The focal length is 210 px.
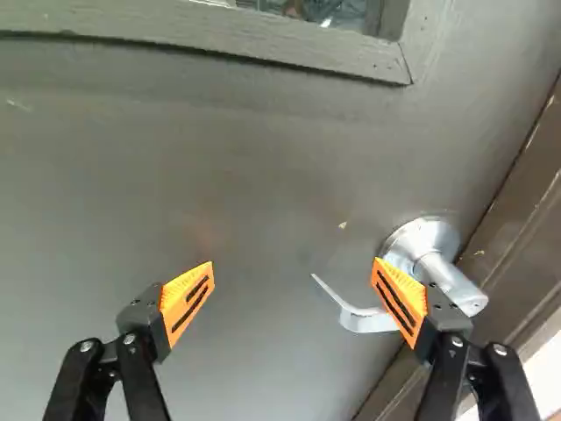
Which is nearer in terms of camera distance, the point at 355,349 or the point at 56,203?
the point at 56,203

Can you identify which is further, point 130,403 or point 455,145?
point 455,145

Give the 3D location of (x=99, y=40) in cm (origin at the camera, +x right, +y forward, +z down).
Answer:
(-10.2, 11.0, -9.7)

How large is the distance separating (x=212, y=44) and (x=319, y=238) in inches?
6.16

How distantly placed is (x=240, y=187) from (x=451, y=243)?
21.3 cm

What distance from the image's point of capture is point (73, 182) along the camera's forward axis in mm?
142

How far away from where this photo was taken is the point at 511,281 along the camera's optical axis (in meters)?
0.194

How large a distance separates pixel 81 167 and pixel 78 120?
0.098ft

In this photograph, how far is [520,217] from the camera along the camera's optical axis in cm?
18.6

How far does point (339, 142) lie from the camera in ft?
0.515

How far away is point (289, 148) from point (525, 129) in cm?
20.5

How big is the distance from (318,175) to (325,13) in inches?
3.93

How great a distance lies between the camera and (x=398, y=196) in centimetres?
18.8

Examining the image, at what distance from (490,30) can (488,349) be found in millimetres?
200

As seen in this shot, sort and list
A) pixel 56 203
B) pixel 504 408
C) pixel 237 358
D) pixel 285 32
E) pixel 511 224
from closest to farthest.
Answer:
pixel 504 408
pixel 285 32
pixel 56 203
pixel 511 224
pixel 237 358

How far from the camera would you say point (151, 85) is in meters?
0.124

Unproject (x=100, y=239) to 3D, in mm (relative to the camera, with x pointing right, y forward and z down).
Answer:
(-148, 164, 16)

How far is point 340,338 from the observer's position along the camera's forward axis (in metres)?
0.284

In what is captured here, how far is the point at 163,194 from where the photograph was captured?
15.5 cm

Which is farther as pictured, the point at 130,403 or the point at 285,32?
the point at 285,32

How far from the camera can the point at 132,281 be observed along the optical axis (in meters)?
0.187

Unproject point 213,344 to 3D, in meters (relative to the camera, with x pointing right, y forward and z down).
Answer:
(-0.087, 0.246, 0.147)

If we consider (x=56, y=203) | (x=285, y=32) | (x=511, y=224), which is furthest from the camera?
(x=511, y=224)
